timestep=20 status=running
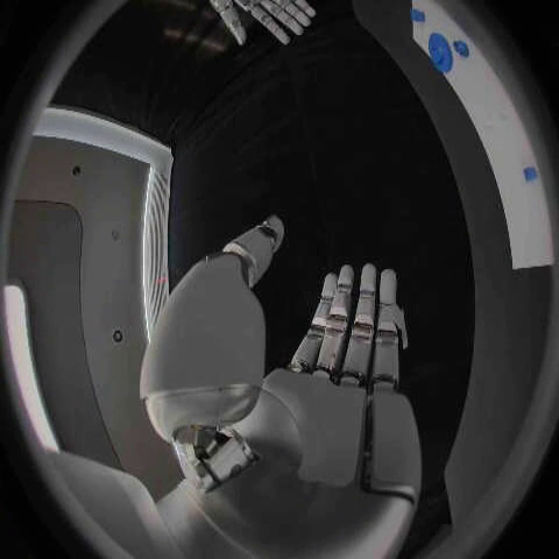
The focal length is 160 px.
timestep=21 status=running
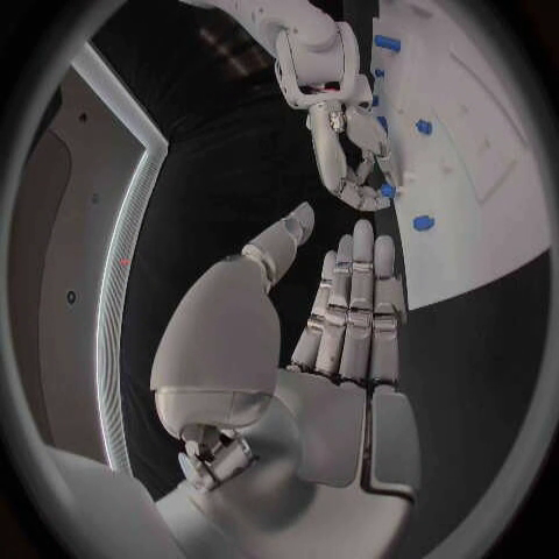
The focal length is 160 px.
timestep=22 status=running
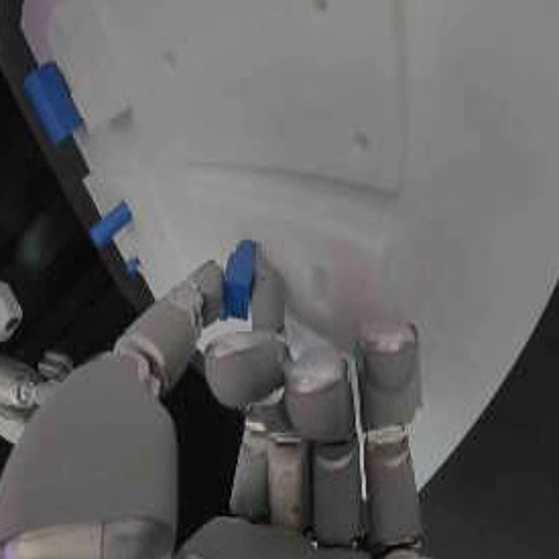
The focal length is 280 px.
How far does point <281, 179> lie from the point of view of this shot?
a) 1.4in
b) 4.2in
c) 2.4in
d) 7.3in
b
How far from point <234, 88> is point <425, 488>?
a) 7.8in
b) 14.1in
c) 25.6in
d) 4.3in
a
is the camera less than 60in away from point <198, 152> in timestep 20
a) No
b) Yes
b
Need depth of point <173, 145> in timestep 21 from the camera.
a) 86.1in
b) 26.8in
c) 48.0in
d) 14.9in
c
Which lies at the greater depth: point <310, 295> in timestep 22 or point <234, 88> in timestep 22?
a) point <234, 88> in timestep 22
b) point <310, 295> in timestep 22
b
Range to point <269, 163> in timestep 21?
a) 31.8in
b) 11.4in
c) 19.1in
a
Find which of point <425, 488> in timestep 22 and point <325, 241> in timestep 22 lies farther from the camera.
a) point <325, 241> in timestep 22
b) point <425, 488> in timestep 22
b
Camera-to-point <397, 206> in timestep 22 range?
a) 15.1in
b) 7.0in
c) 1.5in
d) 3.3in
d
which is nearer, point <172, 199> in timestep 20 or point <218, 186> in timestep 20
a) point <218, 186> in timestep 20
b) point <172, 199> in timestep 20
a
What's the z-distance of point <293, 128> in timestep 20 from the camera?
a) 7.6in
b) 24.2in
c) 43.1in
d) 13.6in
b
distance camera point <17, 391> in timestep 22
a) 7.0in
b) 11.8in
a
